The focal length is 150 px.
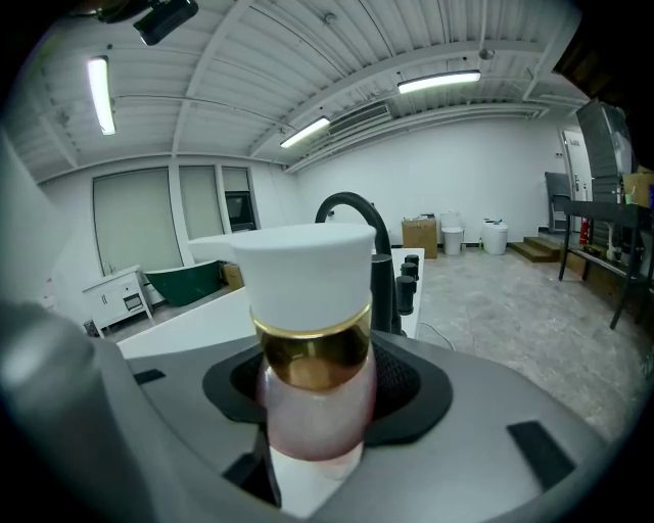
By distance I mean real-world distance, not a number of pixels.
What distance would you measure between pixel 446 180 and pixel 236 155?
169.79 inches

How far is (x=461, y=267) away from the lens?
1.693 m

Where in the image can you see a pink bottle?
[312,403]

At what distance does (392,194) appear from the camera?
298.3cm

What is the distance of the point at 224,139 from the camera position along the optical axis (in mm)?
2220

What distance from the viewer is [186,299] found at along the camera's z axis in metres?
1.865

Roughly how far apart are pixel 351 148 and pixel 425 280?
10.656 feet

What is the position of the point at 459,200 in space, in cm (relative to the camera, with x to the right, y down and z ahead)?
(244.9, -112.4, 226.9)

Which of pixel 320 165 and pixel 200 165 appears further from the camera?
pixel 320 165

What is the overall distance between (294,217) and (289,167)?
4.886 ft

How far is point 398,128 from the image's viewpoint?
2.206 metres

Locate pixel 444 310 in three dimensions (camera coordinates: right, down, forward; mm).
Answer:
(920, 392, 1031)

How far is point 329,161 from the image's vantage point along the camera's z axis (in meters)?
3.582

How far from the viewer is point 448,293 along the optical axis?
4.014 feet

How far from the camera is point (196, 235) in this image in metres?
2.533

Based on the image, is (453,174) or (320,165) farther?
(320,165)

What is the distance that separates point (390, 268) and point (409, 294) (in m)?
0.214
